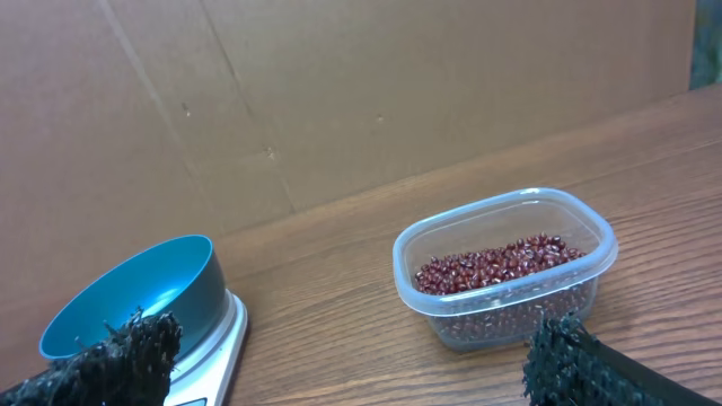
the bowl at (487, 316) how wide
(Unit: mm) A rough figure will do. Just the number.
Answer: 151
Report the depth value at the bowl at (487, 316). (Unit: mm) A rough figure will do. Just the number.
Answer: 259
